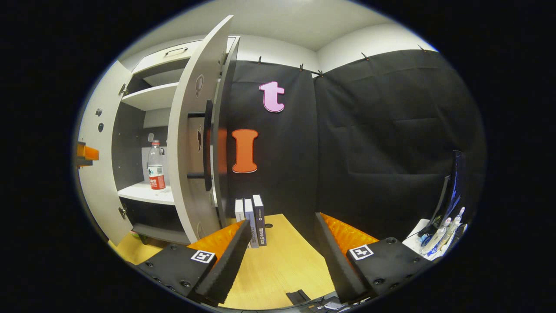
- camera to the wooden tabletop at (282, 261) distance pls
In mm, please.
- ~496mm
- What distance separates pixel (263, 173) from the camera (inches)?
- ~38.5in
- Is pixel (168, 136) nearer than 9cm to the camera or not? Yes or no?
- no
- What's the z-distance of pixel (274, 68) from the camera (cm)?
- ~97.1cm
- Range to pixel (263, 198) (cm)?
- ~98.8cm
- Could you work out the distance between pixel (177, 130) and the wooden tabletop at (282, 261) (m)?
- ~0.703m
